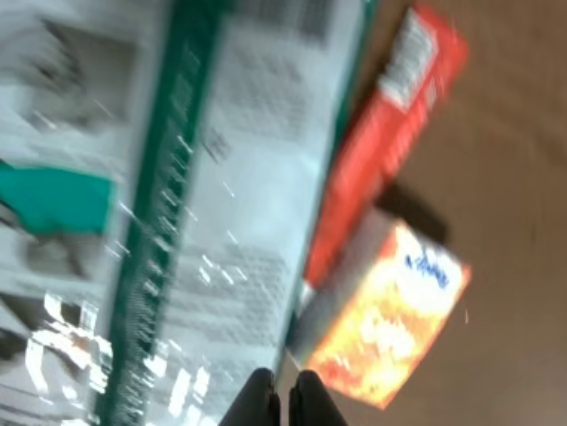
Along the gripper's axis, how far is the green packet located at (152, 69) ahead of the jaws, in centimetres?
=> 10.1 centimetres
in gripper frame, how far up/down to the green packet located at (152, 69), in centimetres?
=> up 4.7 centimetres
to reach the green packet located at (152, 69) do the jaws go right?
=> no
